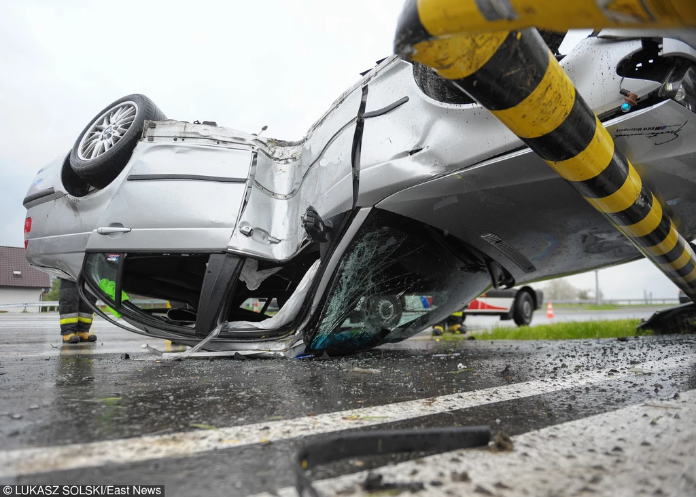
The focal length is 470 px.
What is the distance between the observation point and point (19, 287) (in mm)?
28531

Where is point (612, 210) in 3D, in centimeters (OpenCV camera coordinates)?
(103, -15, 182)

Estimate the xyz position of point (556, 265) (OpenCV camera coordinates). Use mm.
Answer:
(1478, 118, 3318)

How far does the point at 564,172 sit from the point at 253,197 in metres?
2.19

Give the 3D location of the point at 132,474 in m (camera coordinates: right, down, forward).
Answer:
(-0.46, 0.49, 1.00)

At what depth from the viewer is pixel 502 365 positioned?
2904mm

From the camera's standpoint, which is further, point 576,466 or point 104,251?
point 104,251

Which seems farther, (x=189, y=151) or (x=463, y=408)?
(x=189, y=151)

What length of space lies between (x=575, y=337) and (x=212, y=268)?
4847 mm

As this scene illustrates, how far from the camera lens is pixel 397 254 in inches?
117

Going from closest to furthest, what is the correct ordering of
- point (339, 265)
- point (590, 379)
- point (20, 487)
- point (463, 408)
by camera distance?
1. point (20, 487)
2. point (463, 408)
3. point (590, 379)
4. point (339, 265)

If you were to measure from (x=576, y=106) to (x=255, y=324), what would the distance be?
2.53 m

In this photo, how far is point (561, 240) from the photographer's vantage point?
9.32 ft

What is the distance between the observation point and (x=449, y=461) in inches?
42.5

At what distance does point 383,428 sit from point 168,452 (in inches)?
23.2

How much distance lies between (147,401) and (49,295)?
128 ft

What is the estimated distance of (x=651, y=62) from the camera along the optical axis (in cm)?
178

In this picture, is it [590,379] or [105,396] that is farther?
[590,379]

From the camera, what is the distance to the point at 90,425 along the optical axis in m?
1.39

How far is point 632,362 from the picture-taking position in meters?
2.84

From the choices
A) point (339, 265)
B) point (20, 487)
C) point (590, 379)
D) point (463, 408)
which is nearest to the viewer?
point (20, 487)

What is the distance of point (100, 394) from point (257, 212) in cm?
164

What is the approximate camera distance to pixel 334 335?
3207 millimetres
